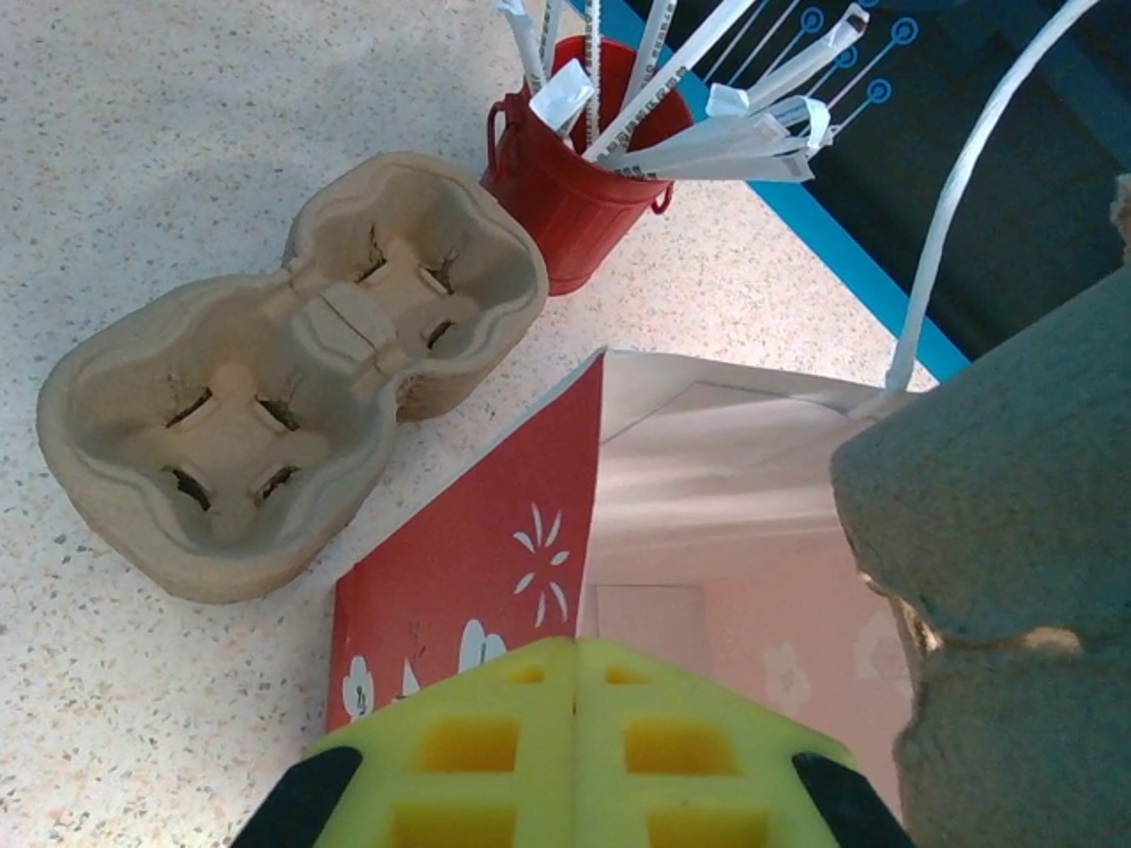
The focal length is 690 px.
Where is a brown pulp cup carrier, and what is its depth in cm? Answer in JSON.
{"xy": [218, 428], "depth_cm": 27.6}
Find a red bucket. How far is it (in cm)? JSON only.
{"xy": [571, 204], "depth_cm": 35.3}
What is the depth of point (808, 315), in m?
0.531
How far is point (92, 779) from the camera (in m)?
0.266
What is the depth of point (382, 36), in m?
0.455
